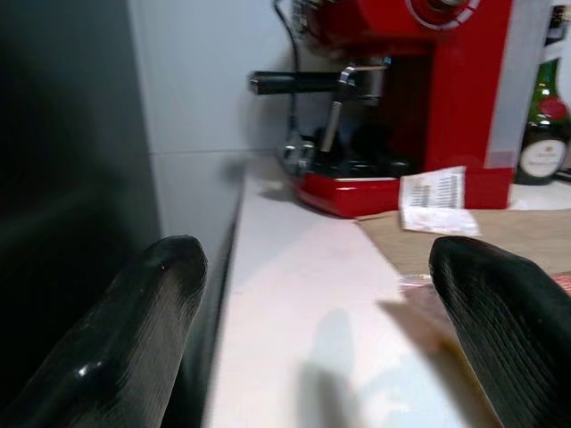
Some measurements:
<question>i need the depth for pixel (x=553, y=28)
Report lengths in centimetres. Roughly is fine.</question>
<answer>Approx. 48 cm</answer>
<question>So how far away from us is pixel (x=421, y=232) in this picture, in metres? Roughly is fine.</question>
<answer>Approx. 0.35 m</answer>
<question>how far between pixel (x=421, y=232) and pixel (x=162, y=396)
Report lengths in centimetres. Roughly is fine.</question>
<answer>Approx. 32 cm</answer>
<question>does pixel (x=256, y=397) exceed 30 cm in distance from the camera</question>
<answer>No</answer>
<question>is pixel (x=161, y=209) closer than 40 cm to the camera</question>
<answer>No</answer>
